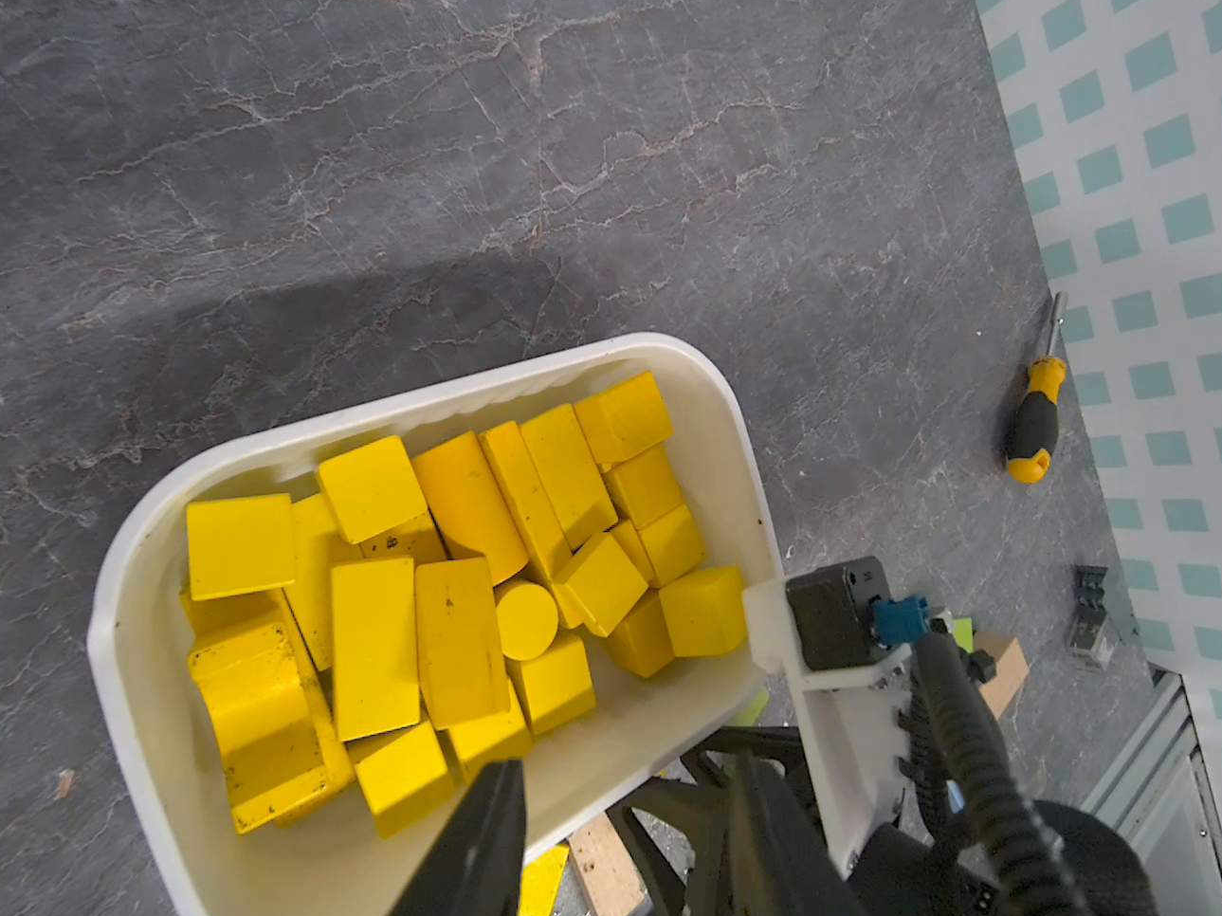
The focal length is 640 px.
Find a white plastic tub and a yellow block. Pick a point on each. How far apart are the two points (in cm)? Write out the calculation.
White plastic tub: pixel (282, 901), depth ~ 21.2 cm
Yellow block: pixel (238, 534), depth ~ 21.1 cm
Offset across the image ~ 11.6 cm
Depth offset = 21.2 - 21.1 = 0.1 cm
Total distance = sqrt(offset across the image**2 + depth offset**2) = sqrt(11.6**2 + 0.1**2) = 11.6 cm
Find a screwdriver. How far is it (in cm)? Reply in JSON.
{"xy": [1034, 419], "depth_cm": 49.7}
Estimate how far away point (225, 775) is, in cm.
21.9
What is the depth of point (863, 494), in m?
0.424
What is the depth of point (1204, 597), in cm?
58.3
